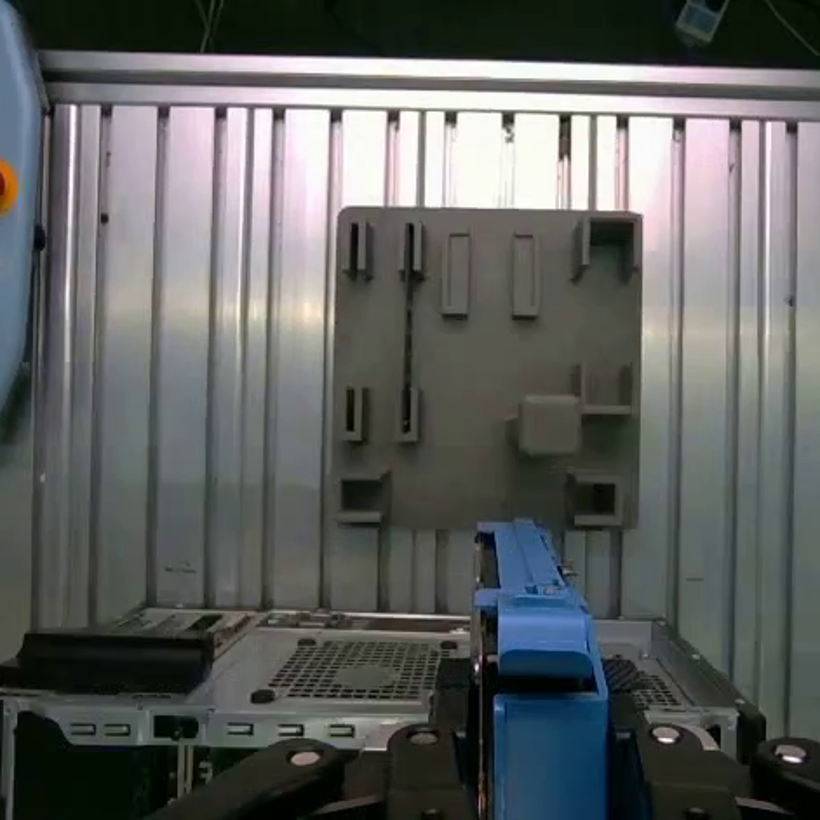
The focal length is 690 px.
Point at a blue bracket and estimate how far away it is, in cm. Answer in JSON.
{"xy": [551, 700], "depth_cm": 12.8}
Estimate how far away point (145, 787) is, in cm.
45.1
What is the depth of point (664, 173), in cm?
48.2
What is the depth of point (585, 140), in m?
0.482
